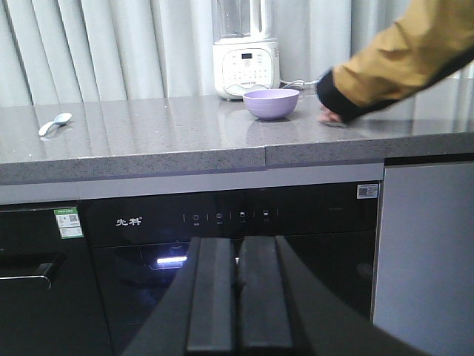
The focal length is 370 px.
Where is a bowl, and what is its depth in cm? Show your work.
Position in the image: (272, 102)
Edge pixels: (246, 106), (296, 103)
Size in pixels = √((296 - 246)² + (106 - 103)²) = 50 px
Real size ≈ 11.5 cm
Depth = focal length · real size / size in pixels = 370 · 11.5 / 50 = 85.1 cm
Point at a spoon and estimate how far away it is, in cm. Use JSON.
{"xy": [58, 121], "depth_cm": 94.5}
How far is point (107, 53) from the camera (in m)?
1.245
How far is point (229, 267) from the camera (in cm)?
9.8
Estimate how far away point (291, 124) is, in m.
0.813
